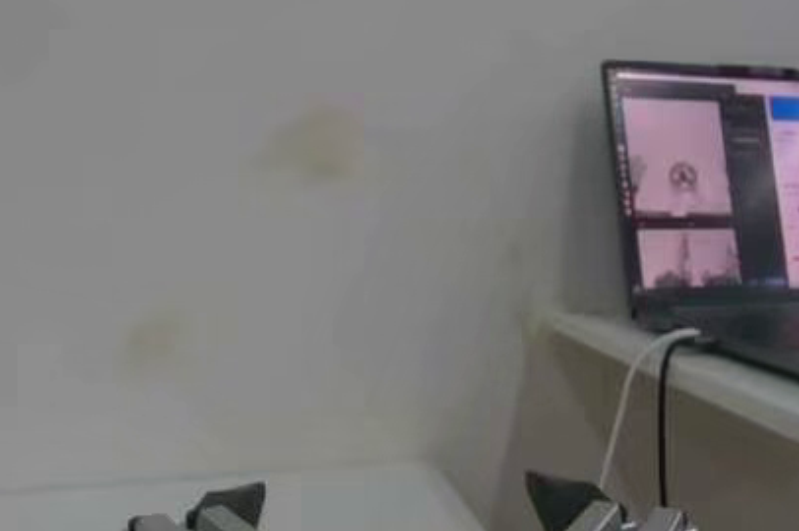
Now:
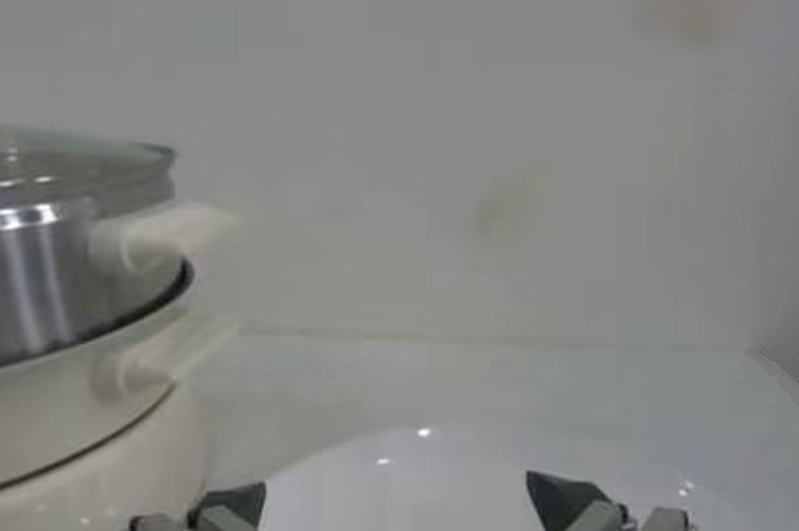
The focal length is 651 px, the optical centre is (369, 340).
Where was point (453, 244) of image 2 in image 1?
[105, 380]
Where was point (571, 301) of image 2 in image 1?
[239, 428]
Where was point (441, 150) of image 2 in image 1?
[79, 283]
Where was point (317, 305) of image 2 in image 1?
out of view
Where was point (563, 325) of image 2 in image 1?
[235, 453]
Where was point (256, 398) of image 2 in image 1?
out of view
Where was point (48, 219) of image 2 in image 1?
out of view
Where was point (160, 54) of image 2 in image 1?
out of view
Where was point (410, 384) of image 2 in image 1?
out of view
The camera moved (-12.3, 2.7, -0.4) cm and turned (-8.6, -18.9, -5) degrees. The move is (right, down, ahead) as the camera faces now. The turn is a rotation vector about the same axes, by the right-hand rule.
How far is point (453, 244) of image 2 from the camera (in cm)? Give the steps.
Match in image 1: (105, 380)
Lens distortion: small
With the camera's turn undone = (105, 380) rotated by (8.6, 18.9, 5) degrees = (334, 269)
Shift in x = 334 − 453 = -119 px
Pixels from centre = 334 − 369 = -35 px
Depth = (focal length × move right − pixels from centre × move ahead) ÷ shift = (651 × (-12.3) − (-35) × (-0.4)) ÷ (-119) = (-8007.3 − 14) ÷ (-119) = -8021.3 ÷ (-119) = 67.4 cm
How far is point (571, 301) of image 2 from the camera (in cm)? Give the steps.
Match in image 1: (239, 428)
Lens distortion: small
With the camera's turn undone = (239, 428) rotated by (8.6, 18.9, 5) degrees = (453, 326)
Shift in x = 453 − 571 = -118 px
Pixels from centre = 453 − 369 = 84 px
Depth = (focal length × move right − pixels from centre × move ahead) ÷ shift = (651 × (-12.3) − 84 × (-0.4)) ÷ (-118) = (-8007.3 − (-33.6)) ÷ (-118) = -7973.7 ÷ (-118) = 67.6 cm
